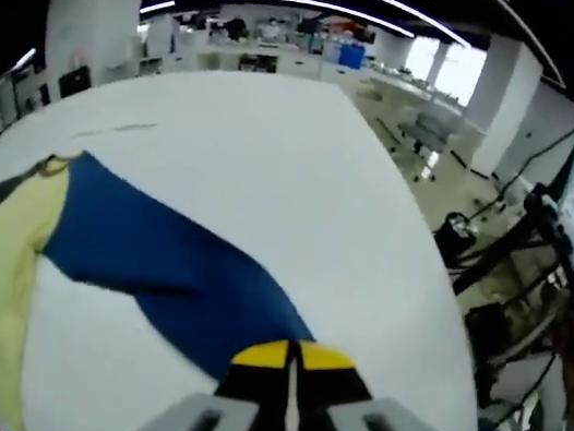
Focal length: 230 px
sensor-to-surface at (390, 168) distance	36 centimetres
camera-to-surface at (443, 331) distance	16 centimetres
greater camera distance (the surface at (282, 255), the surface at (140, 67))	the surface at (140, 67)
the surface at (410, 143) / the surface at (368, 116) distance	105 centimetres
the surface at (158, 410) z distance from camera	9 centimetres
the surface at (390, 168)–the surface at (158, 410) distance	42 centimetres
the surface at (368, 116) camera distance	301 centimetres
